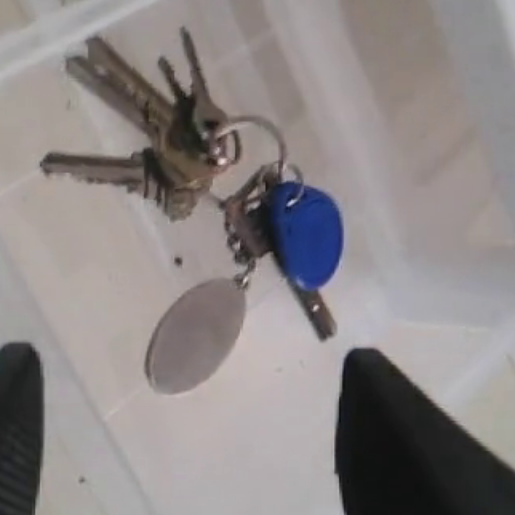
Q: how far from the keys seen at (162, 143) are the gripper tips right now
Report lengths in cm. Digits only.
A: 11.1
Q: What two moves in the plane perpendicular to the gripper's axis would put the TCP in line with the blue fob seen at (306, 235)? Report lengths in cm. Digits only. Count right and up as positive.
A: [3.3, -2.7]
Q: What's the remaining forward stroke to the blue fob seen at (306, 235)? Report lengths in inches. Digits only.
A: 4.8
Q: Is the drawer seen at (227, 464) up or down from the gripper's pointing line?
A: down
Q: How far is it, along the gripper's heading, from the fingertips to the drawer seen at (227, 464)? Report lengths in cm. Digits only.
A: 23.8
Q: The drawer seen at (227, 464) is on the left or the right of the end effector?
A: right
